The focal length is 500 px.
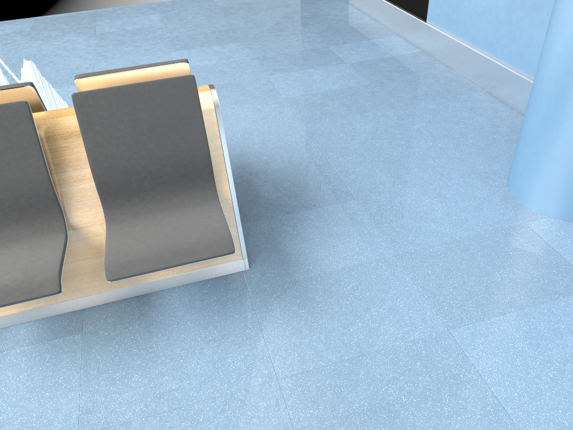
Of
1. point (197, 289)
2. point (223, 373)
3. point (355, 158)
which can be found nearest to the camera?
point (223, 373)

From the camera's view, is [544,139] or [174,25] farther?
[174,25]

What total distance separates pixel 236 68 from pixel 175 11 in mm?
2190

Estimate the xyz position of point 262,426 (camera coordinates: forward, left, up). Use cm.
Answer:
(176, 8, -75)

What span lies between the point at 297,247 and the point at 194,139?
778mm

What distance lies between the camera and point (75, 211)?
83.9 inches

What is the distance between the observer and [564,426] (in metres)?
1.71

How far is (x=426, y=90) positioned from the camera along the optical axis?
3923 millimetres

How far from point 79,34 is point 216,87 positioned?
2.40m

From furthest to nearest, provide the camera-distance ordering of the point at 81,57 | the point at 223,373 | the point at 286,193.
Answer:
the point at 81,57, the point at 286,193, the point at 223,373

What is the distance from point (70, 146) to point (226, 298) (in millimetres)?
931

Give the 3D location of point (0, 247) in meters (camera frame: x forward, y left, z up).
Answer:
(2.02, 1.16, -0.13)

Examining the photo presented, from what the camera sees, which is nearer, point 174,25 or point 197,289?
point 197,289

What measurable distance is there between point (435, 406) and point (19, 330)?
1.76 metres

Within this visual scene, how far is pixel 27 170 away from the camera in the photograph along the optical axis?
6.48ft

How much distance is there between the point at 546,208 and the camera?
2.59m

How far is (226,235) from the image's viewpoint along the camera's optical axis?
6.45 ft

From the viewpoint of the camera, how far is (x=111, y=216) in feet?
6.97

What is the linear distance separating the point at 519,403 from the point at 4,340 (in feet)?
6.81

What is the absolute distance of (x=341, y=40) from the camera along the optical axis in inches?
196

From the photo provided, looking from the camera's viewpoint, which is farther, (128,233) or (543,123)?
(543,123)

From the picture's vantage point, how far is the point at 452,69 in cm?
424

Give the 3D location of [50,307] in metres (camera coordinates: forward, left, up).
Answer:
(2.21, 1.05, -0.41)
